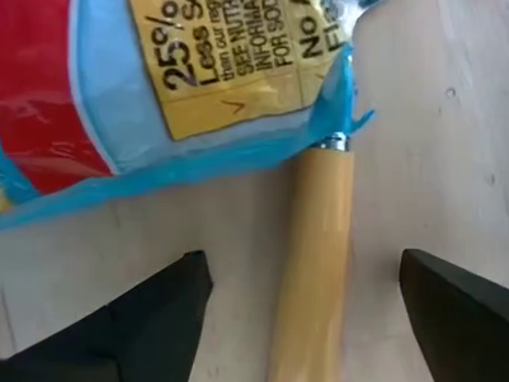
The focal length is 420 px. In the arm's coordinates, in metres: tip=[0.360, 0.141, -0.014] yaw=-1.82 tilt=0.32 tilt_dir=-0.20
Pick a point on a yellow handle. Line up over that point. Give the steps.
Yellow handle: pixel (305, 355)
Where the gripper would land: (312, 273)
Error right in the picture ≈ -0.002 m
Error up in the picture ≈ -0.017 m
Picture right, in the arm's axes = (cos(yaw), sin(yaw)) = (cos(-1.82), sin(-1.82)) = (-0.247, -0.969)
Picture up, in the arm's axes = (-sin(yaw), cos(yaw)) = (0.969, -0.247)
Move = error right * picture right + error up * picture up = -0.002 * (-0.247, -0.969) + (-0.017) * (0.969, -0.247) = (-0.016, 0.006) m
Goal = tip + move = (0.360, 0.141) + (-0.016, 0.006) = (0.344, 0.147) m
Distance to move = sqrt((-0.016)^2 + 0.006^2) = 0.017 m
Lined up already (within 0.02 m)? 0.017 < 0.02, so yes
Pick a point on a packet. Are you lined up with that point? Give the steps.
Packet: pixel (74, 92)
Where the gripper would land: (312, 273)
Error right in the picture ≈ -0.040 m
Error up in the picture ≈ 0.037 m
Picture right, in the arm's axes = (cos(yaw), sin(yaw)) = (cos(-1.82), sin(-1.82)) = (-0.247, -0.969)
Picture up, in the arm's axes = (-sin(yaw), cos(yaw)) = (0.969, -0.247)
Move = error right * picture right + error up * picture up = -0.040 * (-0.247, -0.969) + 0.037 * (0.969, -0.247) = (0.046, 0.030) m
Goal = tip + move = (0.360, 0.141) + (0.046, 0.030) = (0.406, 0.171) m
Distance to move = sqrt(0.046^2 + 0.030^2) = 0.055 m
Lined up (within 0.02 m)? 0.055 >= 0.02, so no
